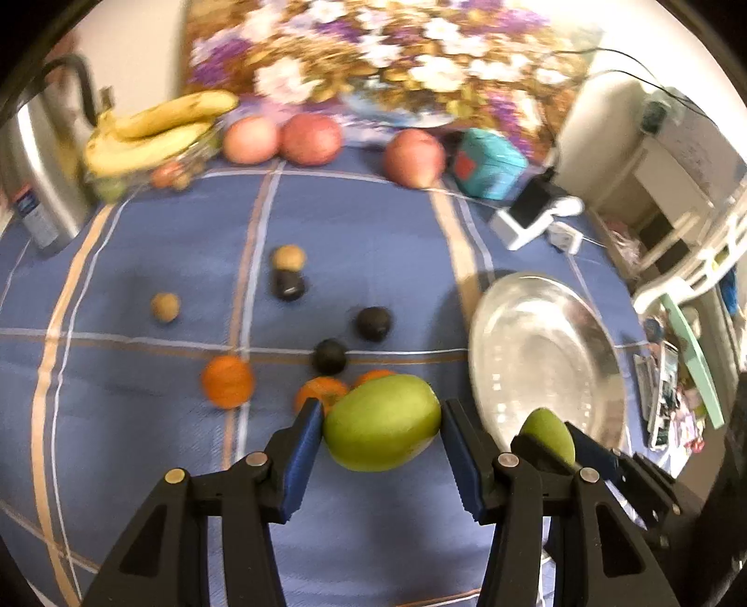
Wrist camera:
Any idea how far the green mango @ (382,423) is from the white charger block @ (513,233), in centimeters? Digits only.
31.4
Does the green mango measure wider than 2.2 cm across?
yes
Tell me the distance from the viewpoint to the plate. Use centimeters. Digits only.
27.6
